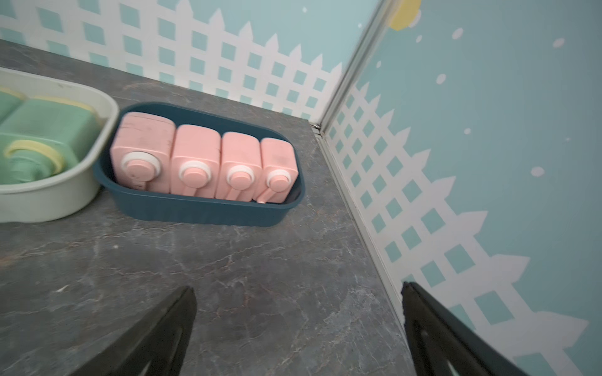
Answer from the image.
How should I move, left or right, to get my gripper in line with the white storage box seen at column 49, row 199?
left

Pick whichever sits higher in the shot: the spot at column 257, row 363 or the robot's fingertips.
the robot's fingertips

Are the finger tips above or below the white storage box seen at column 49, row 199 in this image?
below

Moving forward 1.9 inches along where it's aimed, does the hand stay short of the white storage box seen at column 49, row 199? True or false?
true

